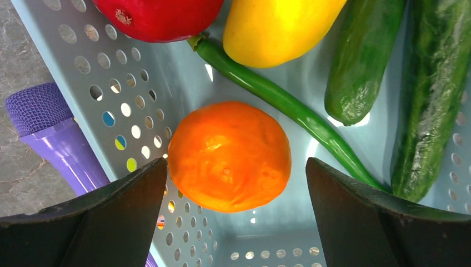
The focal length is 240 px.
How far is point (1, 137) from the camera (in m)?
0.239
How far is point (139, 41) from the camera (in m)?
0.164
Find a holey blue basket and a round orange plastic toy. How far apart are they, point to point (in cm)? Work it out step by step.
Holey blue basket: pixel (134, 83), depth ≈ 15.5 cm
Round orange plastic toy: pixel (229, 151), depth ≈ 14.1 cm
Gap in the image plane ≈ 7.6 cm
Depth gap = 15.5 − 14.1 = 1.4 cm
Straight-line distance = √(gap in the image plane² + depth gap²) = √(7.6² + 1.4²) = 7.7 cm
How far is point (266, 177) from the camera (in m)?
0.155
